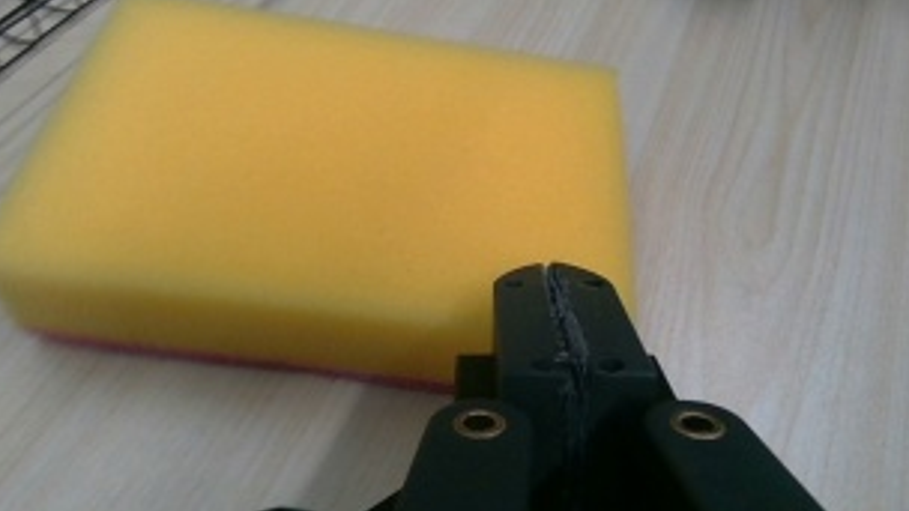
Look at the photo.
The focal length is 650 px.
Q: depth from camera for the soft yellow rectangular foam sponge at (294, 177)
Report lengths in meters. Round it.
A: About 0.13 m
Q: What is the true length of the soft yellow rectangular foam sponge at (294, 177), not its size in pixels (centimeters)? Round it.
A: About 11 cm
